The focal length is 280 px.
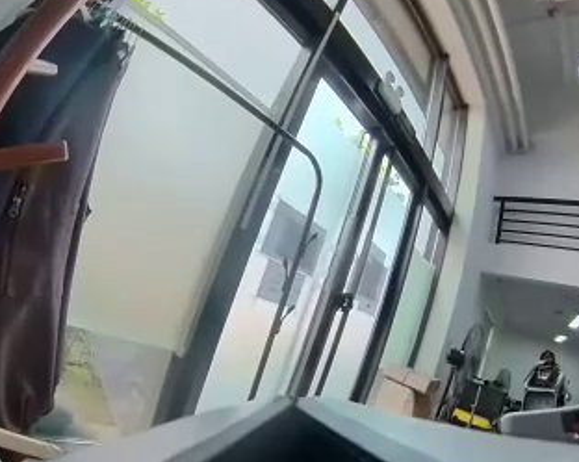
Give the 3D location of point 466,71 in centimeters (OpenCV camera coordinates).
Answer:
(227.2, -211.7, 304.4)

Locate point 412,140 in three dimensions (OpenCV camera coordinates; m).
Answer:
(1.029, -0.778, 2.201)

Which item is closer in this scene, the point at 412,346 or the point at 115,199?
the point at 115,199

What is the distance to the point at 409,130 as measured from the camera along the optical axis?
7.034 feet

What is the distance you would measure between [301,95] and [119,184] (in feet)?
3.18

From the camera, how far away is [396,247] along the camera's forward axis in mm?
2296

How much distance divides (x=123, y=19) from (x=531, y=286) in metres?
5.11

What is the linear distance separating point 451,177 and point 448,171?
0.276ft

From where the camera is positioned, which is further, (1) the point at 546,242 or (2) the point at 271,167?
(1) the point at 546,242

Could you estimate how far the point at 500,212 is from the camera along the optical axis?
12.163 ft

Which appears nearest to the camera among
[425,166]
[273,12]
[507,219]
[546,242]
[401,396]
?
[273,12]

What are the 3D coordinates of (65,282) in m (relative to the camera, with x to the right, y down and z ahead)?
(-0.391, 0.084, 0.406)

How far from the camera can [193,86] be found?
112.9 cm

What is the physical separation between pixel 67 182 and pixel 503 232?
15.615ft

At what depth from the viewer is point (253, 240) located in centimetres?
128.3

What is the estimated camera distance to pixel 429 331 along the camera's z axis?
105.51 inches

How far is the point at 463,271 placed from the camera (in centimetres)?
273.8

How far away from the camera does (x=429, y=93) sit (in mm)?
2874

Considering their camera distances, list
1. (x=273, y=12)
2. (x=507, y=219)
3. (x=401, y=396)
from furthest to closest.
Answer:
(x=507, y=219)
(x=401, y=396)
(x=273, y=12)

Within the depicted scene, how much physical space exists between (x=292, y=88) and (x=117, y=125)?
0.87 metres

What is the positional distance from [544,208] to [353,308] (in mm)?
3664

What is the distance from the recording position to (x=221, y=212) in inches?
49.19

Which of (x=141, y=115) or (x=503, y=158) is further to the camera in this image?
(x=503, y=158)
